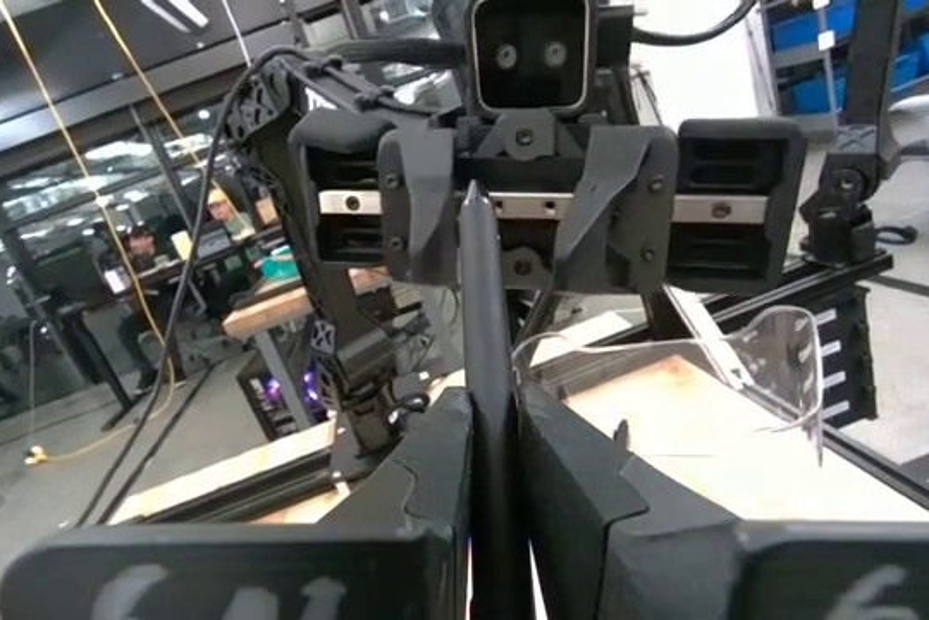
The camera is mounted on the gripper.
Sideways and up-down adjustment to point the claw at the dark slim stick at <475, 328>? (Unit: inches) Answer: Left 0.1 inches / up 0.6 inches.
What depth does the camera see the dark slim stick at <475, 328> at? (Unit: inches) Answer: 4.3 inches.
